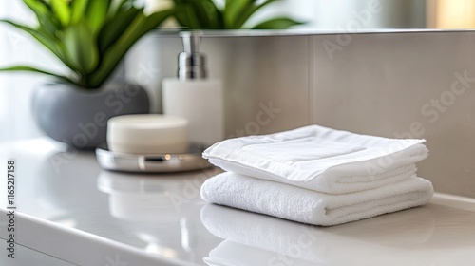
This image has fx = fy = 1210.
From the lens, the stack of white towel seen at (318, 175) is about 1.17 m away.
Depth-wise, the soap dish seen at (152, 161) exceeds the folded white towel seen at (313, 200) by 0.26 m.
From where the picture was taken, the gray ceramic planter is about 1.57 m away.
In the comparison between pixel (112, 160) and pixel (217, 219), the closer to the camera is pixel (217, 219).
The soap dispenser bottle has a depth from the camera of 1.51 m.
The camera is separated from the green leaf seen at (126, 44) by 1.59 m.
